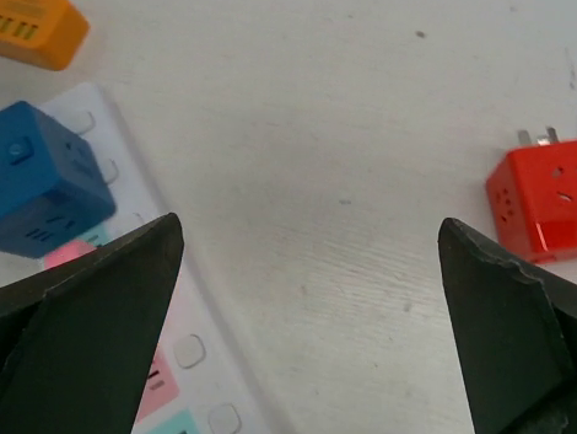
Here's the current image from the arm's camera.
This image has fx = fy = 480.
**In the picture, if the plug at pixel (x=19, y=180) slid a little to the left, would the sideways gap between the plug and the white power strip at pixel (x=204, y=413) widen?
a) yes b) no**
a) yes

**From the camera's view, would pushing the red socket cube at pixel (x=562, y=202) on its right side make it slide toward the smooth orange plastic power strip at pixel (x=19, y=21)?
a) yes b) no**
a) yes

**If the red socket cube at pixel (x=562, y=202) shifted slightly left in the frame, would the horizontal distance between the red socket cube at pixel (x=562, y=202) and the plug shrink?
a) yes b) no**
a) yes

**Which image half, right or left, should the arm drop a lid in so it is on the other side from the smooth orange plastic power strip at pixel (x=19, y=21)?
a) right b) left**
a) right

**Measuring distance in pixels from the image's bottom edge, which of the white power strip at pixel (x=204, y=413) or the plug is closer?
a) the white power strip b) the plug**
a) the white power strip

